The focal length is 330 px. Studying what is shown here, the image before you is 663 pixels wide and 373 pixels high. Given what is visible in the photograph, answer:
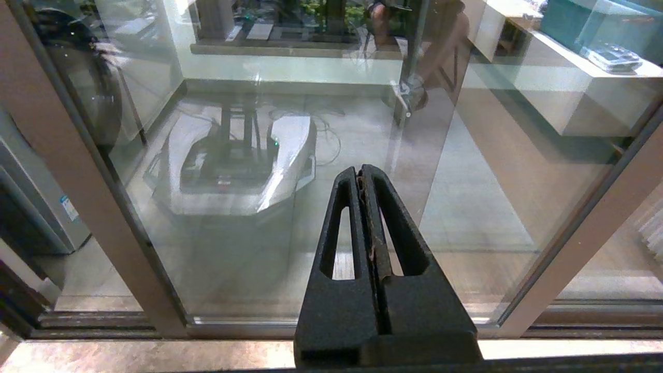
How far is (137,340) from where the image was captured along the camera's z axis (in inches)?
38.48

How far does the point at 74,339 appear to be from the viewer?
3.186 ft

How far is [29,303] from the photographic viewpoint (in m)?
0.94

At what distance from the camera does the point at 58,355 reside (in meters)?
0.93

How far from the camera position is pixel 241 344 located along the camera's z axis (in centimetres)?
99.6

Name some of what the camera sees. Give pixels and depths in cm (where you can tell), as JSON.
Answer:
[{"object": "glass", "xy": [517, 206]}, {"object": "floor track", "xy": [259, 332], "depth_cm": 100.4}]

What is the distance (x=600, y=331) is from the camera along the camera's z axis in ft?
3.16

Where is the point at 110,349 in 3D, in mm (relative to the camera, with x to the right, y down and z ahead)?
(-635, 462, 945)

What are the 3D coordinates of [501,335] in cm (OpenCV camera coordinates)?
(49.4, 43.2, 96.7)

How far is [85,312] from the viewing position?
100.8 cm

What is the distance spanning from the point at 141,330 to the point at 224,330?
0.25 meters

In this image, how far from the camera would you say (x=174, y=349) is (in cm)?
96.8
